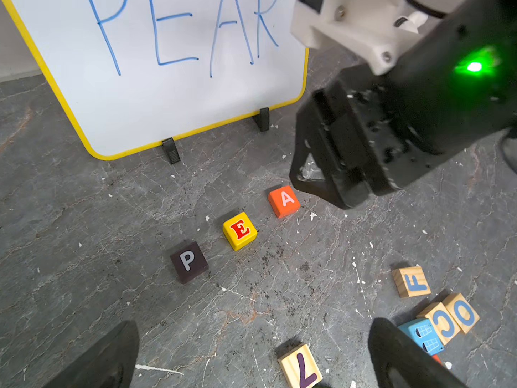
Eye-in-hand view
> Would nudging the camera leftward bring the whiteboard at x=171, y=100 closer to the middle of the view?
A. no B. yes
B
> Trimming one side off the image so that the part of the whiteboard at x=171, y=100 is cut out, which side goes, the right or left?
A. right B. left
B
